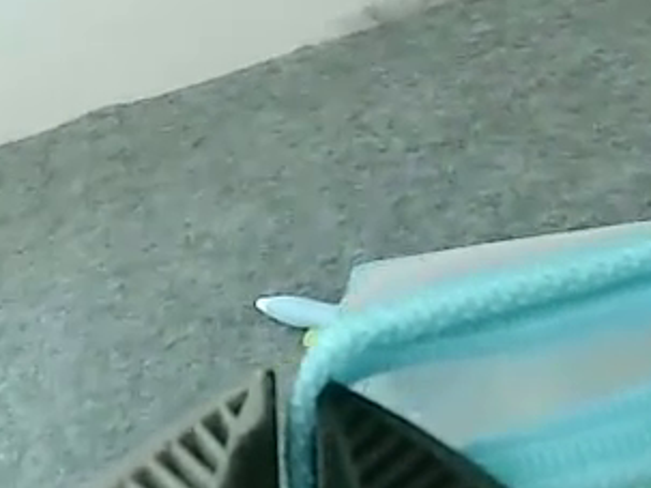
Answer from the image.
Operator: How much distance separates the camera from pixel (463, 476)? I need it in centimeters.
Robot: It's 10.5 centimeters away.
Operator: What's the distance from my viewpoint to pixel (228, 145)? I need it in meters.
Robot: About 0.405 meters from the camera.
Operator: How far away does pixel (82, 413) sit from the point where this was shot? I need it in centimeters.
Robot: That's 33.4 centimeters.
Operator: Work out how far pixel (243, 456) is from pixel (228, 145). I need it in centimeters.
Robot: The distance is about 30.5 centimeters.
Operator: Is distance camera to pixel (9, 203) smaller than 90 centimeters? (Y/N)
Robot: Y.
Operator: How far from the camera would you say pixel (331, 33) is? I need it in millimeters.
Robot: I'd say 483 millimeters.
